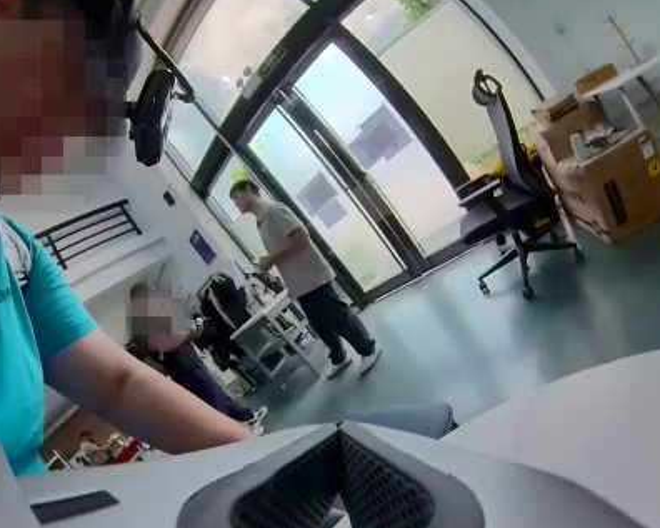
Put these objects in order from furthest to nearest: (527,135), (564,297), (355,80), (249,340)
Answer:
(249,340) > (355,80) > (527,135) > (564,297)

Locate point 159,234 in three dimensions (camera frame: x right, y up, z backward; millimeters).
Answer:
(-2723, 546, -3627)

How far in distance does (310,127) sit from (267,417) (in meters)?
2.912

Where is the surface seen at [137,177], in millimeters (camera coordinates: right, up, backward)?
(-2975, 1433, -3359)

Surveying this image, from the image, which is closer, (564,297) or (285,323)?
(564,297)

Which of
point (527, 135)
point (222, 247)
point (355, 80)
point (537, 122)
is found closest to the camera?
point (537, 122)

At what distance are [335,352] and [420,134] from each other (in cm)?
204.0

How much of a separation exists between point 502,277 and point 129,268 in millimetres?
4387

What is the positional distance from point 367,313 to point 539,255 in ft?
5.883

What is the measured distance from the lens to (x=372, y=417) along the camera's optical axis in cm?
58.8

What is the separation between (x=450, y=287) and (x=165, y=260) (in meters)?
4.159

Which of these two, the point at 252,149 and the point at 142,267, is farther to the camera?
the point at 142,267

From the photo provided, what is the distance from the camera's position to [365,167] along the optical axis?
2.429 meters

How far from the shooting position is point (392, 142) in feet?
7.325

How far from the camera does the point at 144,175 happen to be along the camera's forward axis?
10.777 ft

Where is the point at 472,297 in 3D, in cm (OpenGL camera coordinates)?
(99.4, -21.2, -158.7)

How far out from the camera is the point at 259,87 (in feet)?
7.861

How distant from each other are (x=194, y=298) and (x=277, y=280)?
151.2 cm

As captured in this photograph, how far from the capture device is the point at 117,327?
4.266m

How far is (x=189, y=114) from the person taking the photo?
301.7 centimetres

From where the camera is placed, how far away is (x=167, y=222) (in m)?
3.435

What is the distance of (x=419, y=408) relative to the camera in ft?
1.724
